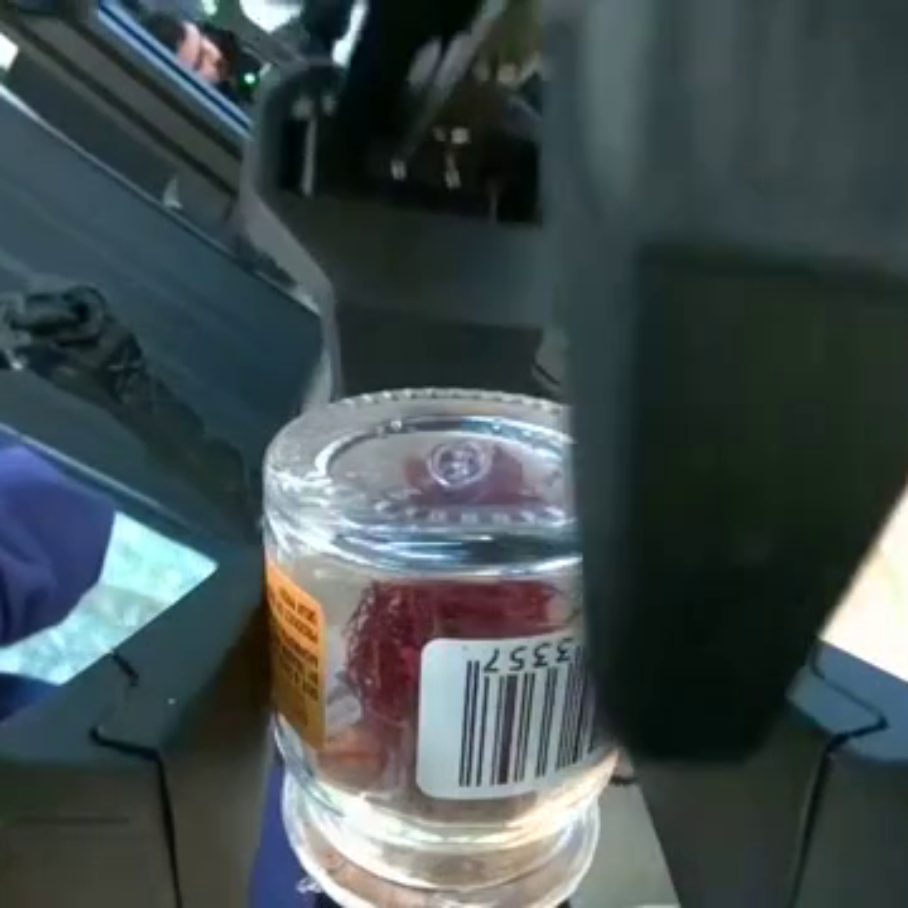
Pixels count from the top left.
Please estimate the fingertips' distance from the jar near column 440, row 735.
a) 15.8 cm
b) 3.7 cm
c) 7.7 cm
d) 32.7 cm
b) 3.7 cm

